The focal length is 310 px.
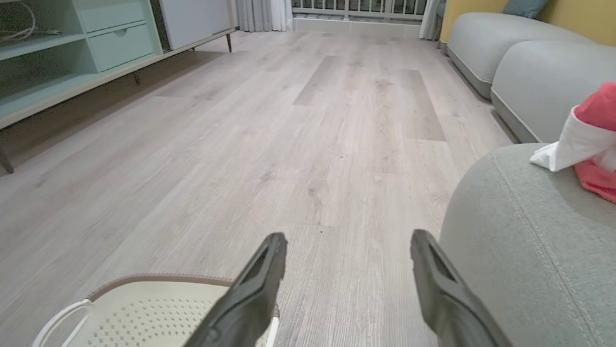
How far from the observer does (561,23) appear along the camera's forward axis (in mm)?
1896

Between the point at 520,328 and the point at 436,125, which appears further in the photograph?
the point at 436,125

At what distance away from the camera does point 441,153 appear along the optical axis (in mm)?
1198

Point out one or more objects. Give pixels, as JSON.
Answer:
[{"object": "pale green low cabinet", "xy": [48, 50]}]

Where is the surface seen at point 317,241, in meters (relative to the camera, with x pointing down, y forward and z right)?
(0.174, 0.802, 0.026)

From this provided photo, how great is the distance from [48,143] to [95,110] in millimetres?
362

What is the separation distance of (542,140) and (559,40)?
76.1cm

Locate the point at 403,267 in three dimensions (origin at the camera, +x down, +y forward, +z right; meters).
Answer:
(0.220, 0.711, 0.223)

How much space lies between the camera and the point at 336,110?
162.0 centimetres

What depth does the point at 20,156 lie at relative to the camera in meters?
1.266

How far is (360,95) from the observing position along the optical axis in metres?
1.823

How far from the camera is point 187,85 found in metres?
1.998

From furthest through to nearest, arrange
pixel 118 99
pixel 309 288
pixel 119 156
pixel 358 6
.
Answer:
pixel 358 6
pixel 118 99
pixel 119 156
pixel 309 288

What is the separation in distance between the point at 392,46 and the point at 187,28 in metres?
1.895

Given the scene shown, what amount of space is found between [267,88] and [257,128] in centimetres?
58.6

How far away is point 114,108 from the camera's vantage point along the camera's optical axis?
167.8 centimetres

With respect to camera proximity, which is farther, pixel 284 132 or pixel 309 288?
pixel 284 132

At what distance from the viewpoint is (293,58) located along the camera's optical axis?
2636mm
